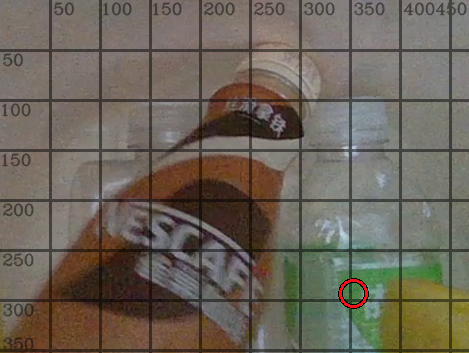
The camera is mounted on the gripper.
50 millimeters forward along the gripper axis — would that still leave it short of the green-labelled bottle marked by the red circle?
Yes.

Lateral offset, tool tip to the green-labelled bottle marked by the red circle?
Right: 63 millimeters.

